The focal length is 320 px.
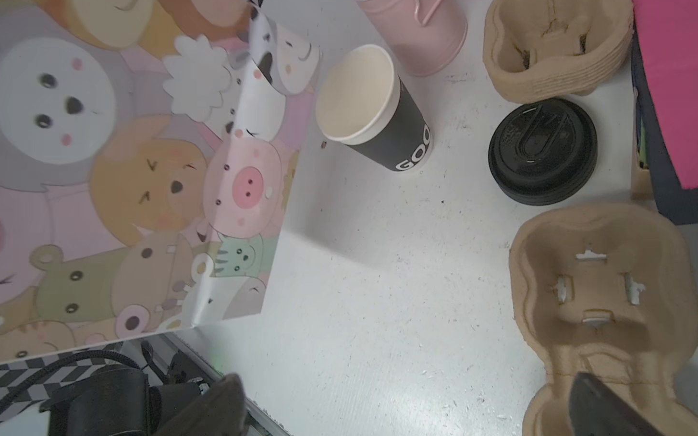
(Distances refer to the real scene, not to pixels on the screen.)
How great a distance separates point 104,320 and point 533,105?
35.4cm

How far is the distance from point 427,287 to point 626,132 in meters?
0.213

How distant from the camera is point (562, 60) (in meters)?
0.218

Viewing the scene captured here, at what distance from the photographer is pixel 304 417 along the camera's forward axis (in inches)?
14.40

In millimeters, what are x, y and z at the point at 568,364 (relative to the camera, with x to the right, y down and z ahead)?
(146, 91, 199)

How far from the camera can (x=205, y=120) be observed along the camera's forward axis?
0.246 meters

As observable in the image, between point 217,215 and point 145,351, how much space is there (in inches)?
16.96

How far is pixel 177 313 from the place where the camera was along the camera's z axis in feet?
0.887

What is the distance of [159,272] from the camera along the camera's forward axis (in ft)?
0.836

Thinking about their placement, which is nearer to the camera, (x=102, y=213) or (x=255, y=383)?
(x=102, y=213)

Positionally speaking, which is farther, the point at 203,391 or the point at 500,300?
the point at 500,300

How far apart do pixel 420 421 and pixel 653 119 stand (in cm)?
28.5

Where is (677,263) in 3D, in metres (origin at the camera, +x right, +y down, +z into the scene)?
(0.196, 0.025, 0.168)

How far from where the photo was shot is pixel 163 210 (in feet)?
0.804

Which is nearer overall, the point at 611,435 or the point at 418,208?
the point at 611,435

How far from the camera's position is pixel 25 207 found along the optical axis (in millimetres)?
202

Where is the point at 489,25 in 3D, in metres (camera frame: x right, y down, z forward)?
(0.124, -0.159, 0.265)

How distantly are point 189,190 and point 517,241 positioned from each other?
24.5cm

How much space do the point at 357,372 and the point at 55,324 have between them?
236mm

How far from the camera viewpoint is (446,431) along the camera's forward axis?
27.0 cm

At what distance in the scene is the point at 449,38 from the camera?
34.1 centimetres

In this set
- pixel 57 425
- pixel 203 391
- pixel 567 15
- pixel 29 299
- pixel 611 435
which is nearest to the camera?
pixel 611 435

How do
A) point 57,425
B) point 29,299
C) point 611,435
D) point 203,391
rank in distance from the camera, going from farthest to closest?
point 57,425 → point 29,299 → point 203,391 → point 611,435
